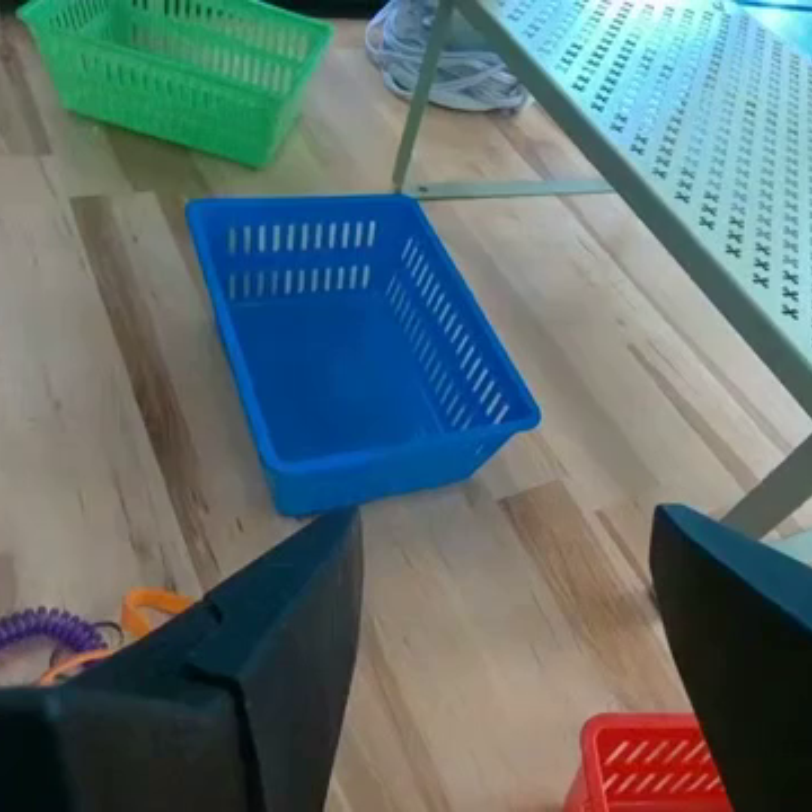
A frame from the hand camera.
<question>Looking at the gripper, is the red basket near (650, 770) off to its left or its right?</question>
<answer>right</answer>
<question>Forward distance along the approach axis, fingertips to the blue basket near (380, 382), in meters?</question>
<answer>about 0.246 meters</answer>
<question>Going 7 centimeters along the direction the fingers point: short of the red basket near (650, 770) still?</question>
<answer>yes</answer>
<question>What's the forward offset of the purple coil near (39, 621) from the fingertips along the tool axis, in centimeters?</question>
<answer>about 10.5 centimeters</answer>
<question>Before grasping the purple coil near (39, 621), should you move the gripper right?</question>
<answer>no</answer>
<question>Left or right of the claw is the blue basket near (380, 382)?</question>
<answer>left</answer>
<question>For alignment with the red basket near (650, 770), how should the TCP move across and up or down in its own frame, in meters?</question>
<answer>0.056 meters right, 0.146 meters down</answer>
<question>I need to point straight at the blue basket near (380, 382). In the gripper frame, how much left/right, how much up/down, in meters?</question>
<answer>0.047 meters left, 0.061 meters down</answer>
